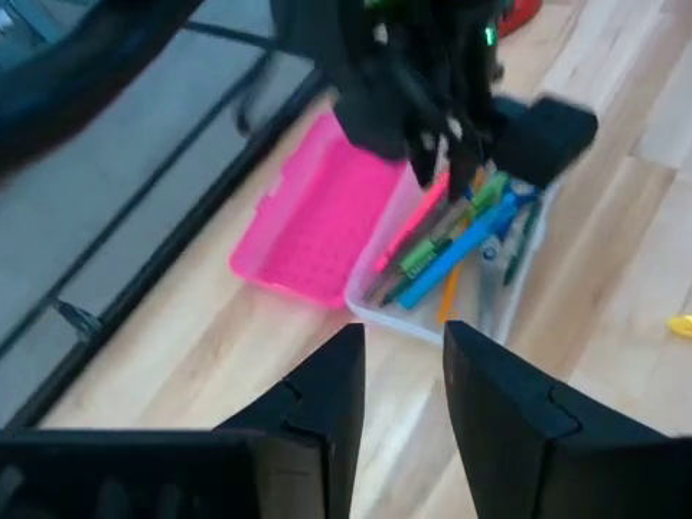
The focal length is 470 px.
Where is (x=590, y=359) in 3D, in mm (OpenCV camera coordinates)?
(180, 74, 334)

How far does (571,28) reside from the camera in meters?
0.507

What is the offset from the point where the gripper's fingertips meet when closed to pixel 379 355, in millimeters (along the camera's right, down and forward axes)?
(15, 60, 283)

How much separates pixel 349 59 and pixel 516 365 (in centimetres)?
18.8

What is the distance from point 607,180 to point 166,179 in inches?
74.06

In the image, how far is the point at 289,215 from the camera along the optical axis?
0.494 meters

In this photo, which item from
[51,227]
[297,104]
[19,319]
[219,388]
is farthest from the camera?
[51,227]

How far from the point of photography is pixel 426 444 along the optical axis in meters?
0.344

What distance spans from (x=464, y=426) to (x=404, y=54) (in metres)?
0.206

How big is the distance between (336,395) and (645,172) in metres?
0.427

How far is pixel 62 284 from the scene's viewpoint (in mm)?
1859

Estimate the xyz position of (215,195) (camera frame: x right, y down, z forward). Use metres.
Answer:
(-0.148, -0.073, 0.539)

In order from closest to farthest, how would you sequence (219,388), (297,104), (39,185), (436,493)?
1. (436,493)
2. (219,388)
3. (297,104)
4. (39,185)

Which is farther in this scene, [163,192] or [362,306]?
[163,192]

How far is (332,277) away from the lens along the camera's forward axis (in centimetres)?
44.1

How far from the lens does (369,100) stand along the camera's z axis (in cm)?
24.8

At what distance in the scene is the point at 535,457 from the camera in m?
0.061

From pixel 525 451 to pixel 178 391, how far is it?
0.429 meters

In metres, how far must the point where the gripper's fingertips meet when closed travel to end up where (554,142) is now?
0.185

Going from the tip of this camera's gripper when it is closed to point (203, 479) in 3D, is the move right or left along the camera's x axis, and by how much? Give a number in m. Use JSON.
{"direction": "left", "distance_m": 0.025}

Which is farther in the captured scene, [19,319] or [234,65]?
[234,65]

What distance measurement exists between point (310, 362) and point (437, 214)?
35.3 cm

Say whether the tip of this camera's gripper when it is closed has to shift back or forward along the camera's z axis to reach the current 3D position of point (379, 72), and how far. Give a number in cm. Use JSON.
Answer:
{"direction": "forward", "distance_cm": 13.0}

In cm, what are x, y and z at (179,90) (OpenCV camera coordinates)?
(-81.2, -82.8, 231.5)

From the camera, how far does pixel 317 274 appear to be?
44.9 cm

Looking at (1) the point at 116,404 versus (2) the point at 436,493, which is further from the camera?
(1) the point at 116,404

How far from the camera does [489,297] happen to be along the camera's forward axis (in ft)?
1.243
